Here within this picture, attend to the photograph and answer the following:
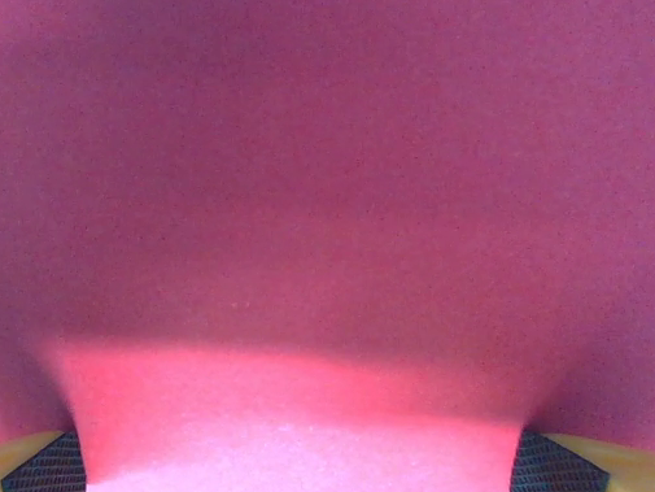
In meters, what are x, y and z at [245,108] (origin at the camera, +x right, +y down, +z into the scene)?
(-0.011, -0.019, 0.069)

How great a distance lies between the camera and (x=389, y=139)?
7.1cm

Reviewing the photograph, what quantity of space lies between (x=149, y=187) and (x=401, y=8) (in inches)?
1.63

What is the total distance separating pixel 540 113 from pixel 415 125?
0.055 feet

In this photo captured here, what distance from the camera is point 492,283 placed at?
0.259ft

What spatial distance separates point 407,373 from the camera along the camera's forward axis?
0.277ft

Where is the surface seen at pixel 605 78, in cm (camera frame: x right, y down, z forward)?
(3.6, -2.2, 6.9)

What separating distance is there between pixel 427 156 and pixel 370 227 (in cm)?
1.3

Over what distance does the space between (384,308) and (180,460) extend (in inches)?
1.86

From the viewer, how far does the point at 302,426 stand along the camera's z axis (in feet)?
0.29

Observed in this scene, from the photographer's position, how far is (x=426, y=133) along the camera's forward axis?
7.1 cm

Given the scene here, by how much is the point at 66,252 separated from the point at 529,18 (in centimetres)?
7.2

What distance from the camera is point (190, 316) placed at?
79mm

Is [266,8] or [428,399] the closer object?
[266,8]

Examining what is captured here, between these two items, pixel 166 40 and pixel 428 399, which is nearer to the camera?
pixel 166 40

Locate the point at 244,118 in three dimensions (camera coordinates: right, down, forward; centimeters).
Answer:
(-1.1, -1.7, 6.9)

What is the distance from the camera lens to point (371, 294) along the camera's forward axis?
3.11 inches

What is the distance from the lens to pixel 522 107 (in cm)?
7.0

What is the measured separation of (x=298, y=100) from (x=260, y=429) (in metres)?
0.06

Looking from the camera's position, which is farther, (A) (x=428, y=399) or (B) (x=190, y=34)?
(A) (x=428, y=399)

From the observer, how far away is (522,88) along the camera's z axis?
69mm
